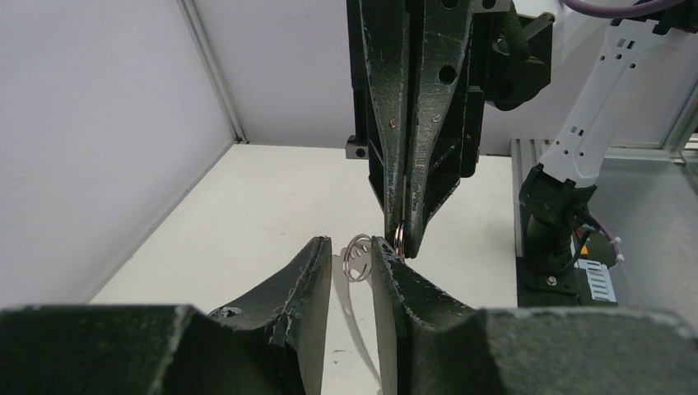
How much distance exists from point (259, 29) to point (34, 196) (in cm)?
52.5

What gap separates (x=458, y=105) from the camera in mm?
185

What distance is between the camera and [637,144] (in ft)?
2.36

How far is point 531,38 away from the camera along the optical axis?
0.871ft

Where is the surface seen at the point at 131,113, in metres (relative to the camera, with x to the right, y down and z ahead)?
(-0.427, -0.165, 0.680)

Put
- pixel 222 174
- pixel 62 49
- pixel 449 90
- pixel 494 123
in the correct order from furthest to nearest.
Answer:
1. pixel 222 174
2. pixel 494 123
3. pixel 62 49
4. pixel 449 90

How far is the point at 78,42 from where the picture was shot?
0.58 metres

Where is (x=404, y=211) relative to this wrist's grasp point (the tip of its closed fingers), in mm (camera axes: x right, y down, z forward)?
(23, -14, 3)

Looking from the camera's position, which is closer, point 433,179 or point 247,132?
point 433,179

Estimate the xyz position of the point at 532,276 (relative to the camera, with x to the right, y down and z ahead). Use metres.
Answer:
(0.269, 0.116, 0.532)

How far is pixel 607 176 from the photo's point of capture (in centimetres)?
67.8

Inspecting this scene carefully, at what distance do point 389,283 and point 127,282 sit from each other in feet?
2.33

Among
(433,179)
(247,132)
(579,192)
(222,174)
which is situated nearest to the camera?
(433,179)

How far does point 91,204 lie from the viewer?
2.052 ft

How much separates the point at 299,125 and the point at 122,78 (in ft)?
1.30

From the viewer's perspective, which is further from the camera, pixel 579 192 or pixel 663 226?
pixel 663 226

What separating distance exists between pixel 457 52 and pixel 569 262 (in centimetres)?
49.3

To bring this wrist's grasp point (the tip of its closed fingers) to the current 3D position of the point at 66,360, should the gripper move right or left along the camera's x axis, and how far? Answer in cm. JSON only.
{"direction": "left", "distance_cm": 2.4}

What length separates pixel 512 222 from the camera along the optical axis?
24.58 inches

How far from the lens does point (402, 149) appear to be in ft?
0.51

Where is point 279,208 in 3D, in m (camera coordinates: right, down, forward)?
(-0.154, 0.018, 0.744)

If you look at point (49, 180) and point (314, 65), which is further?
point (314, 65)

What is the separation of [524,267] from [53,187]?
0.75m

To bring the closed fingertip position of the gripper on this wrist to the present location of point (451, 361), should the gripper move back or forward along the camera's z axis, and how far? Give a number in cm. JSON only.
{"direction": "back", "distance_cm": 11.1}

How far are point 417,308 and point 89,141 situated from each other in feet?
2.37

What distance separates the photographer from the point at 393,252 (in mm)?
122

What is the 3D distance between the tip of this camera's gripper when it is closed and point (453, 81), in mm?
86
